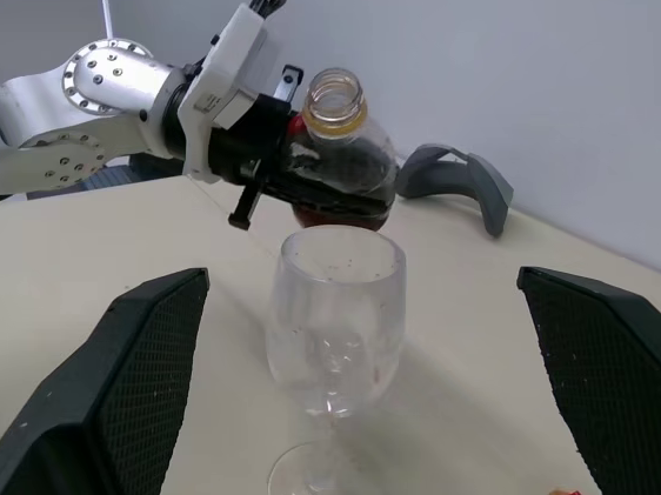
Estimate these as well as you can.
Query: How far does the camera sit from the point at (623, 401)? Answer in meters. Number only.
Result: 0.07
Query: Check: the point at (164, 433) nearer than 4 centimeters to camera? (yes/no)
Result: no
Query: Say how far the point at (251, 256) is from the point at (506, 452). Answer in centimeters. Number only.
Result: 31
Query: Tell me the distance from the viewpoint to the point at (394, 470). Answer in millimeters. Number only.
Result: 315
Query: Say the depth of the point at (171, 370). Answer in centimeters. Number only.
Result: 8
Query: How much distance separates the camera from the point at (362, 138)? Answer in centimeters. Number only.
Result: 24
